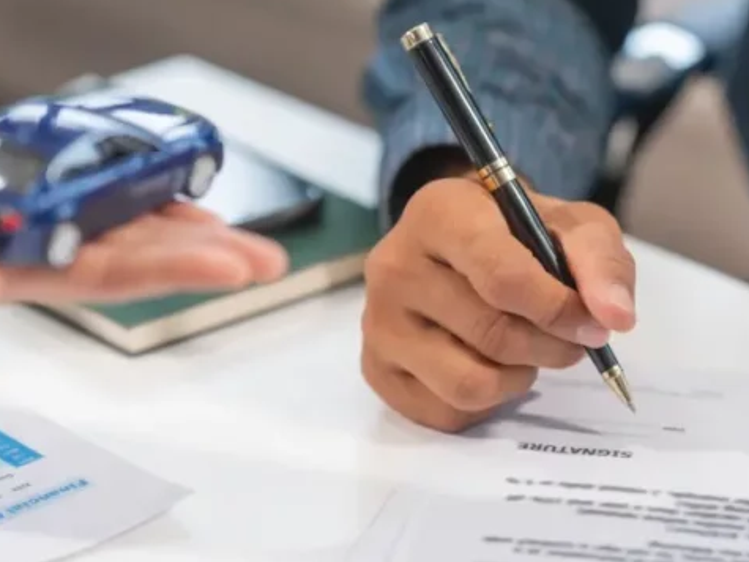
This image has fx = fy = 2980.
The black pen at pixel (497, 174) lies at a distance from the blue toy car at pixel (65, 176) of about 0.19 metres.
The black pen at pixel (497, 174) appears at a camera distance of 1.00 metres.
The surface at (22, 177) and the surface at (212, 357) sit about 0.23 metres from each other.
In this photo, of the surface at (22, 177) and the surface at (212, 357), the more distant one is the surface at (212, 357).
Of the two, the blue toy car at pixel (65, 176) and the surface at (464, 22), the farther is the surface at (464, 22).
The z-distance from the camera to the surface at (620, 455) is 0.99 metres.
